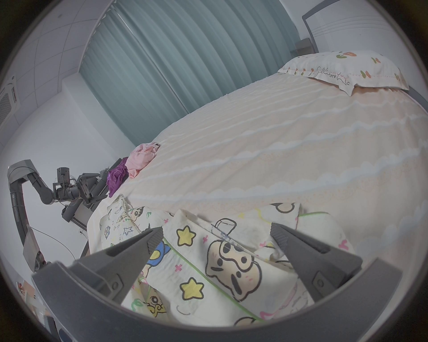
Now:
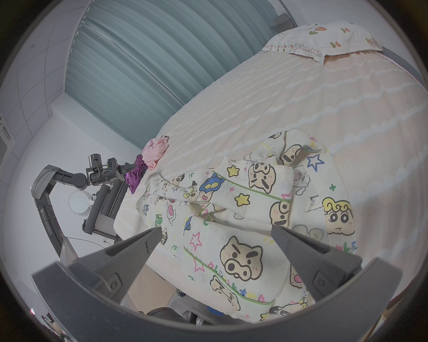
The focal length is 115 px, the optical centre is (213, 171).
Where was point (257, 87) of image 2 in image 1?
[265, 110]
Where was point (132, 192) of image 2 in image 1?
[109, 197]
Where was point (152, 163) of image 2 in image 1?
[134, 171]
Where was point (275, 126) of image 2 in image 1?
[279, 177]
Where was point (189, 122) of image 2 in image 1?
[182, 134]
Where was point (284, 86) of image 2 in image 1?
[300, 115]
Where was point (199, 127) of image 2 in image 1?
[187, 144]
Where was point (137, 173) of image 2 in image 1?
[119, 176]
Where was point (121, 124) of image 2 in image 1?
[123, 118]
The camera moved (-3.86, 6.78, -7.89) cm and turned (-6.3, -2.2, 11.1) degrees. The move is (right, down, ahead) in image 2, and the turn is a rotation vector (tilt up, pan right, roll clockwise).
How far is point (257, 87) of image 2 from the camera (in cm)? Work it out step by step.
Same point in image 1: (265, 110)
Lens distortion: too large to triangulate
Depth ≈ 33.8 cm
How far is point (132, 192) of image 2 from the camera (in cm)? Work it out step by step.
Same point in image 1: (109, 197)
Lens distortion: too large to triangulate
Depth ≈ 70.1 cm
